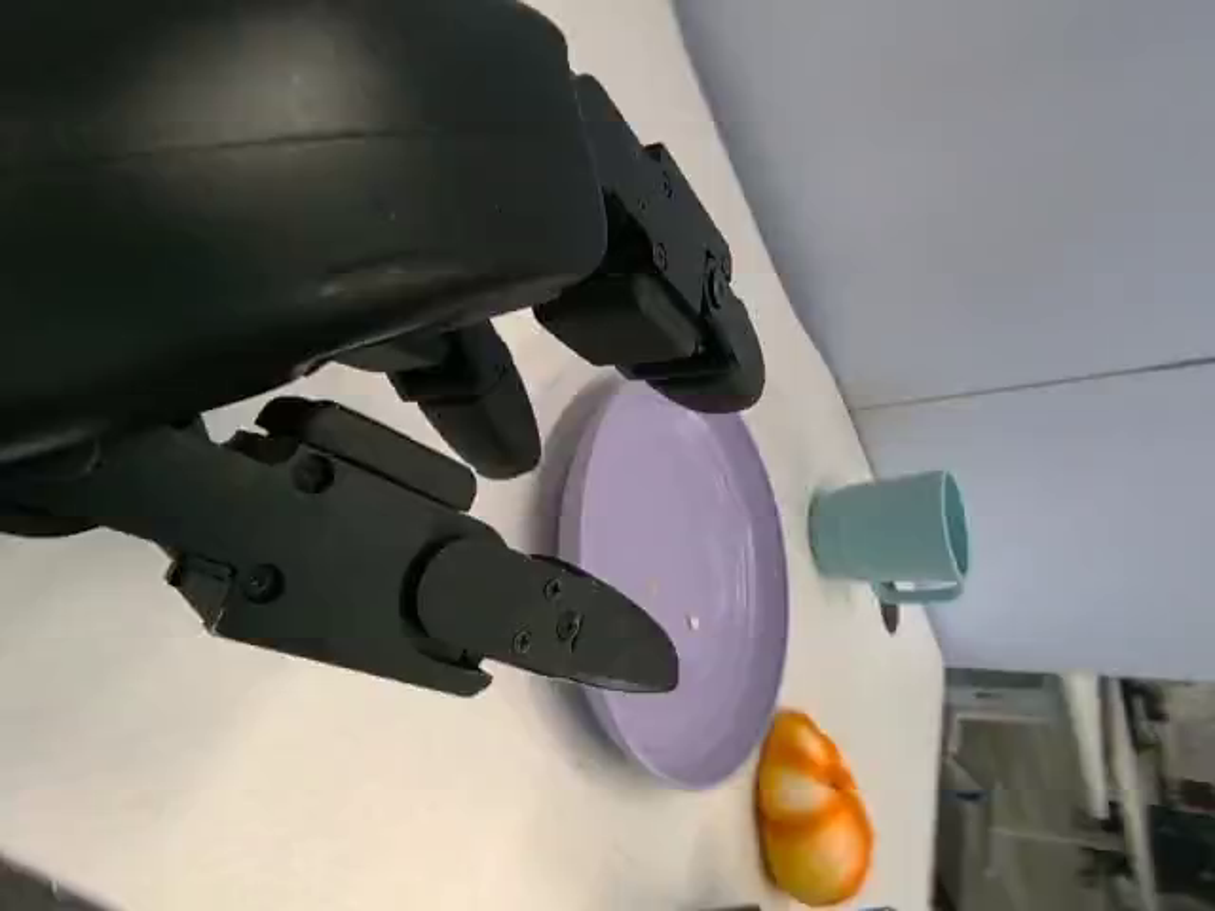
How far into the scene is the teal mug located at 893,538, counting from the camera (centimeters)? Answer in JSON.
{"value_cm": 51.0}

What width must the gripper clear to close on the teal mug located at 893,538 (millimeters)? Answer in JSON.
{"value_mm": 111}

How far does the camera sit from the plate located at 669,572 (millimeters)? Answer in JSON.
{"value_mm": 378}

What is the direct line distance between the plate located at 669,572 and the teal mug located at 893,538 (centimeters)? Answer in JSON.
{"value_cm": 21.0}

